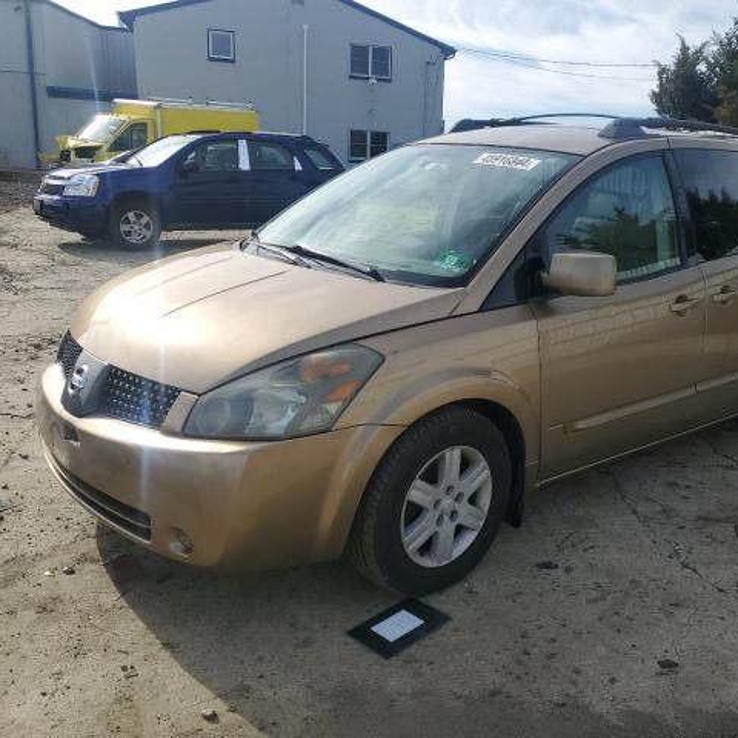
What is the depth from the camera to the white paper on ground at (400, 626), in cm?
304.3
